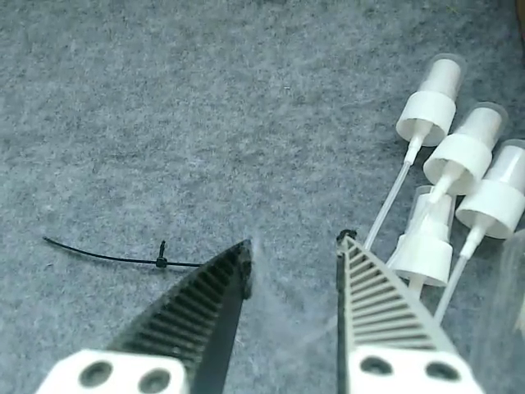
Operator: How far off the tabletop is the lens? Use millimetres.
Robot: It's 185 millimeters up.
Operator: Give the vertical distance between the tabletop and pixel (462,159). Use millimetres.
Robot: It's 22 millimeters up.
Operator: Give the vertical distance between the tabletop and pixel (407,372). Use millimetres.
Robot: It's 102 millimeters up.
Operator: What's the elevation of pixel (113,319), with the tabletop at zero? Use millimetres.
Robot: It's 0 millimeters up.
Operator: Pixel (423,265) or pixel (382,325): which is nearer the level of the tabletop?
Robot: Pixel (423,265) is lower.
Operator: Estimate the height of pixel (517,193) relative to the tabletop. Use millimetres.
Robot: It's 17 millimeters up.
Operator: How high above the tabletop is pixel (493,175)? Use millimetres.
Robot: Its height is 15 millimeters.
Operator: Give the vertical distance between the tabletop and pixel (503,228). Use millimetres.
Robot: It's 15 millimeters up.
